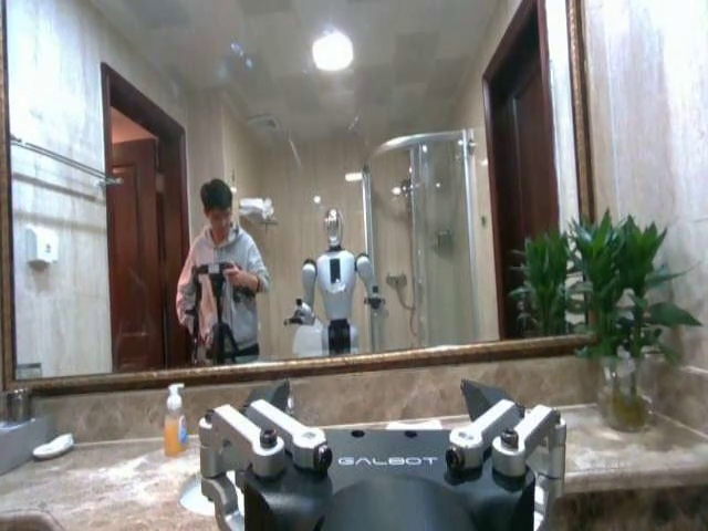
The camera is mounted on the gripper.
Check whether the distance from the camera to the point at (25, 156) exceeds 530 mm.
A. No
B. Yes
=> B. Yes
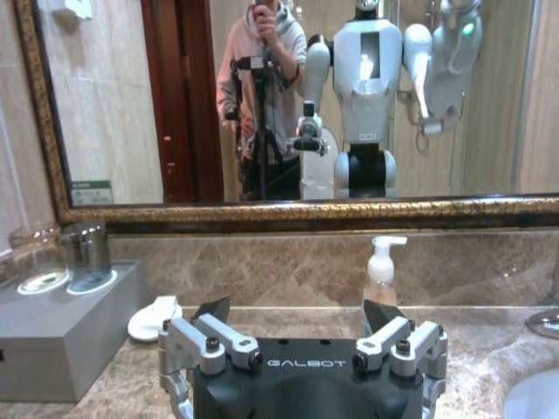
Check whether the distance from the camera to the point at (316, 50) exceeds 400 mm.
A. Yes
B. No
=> A. Yes
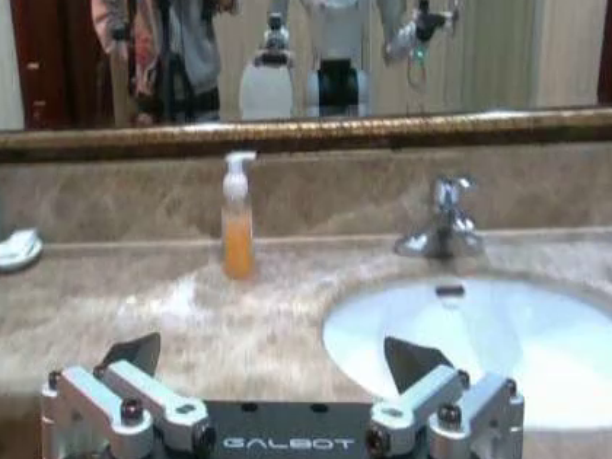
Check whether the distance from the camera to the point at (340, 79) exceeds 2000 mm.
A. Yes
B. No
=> B. No
